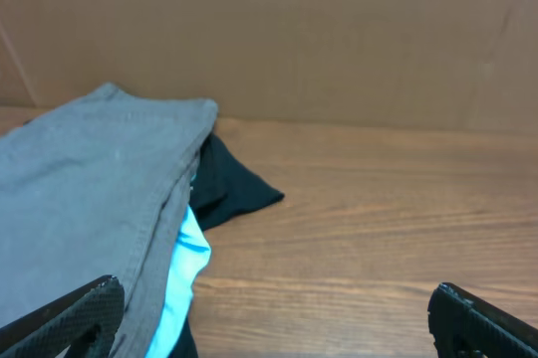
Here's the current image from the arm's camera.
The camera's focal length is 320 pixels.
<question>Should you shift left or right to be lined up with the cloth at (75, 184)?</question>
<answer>left</answer>
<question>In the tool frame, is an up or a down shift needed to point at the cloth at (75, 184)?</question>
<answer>down</answer>
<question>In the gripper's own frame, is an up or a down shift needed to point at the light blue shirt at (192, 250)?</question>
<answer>down</answer>
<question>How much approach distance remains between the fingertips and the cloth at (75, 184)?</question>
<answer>0.229m</answer>
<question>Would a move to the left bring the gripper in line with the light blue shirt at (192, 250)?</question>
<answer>yes</answer>
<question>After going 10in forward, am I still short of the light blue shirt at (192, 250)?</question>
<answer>no</answer>
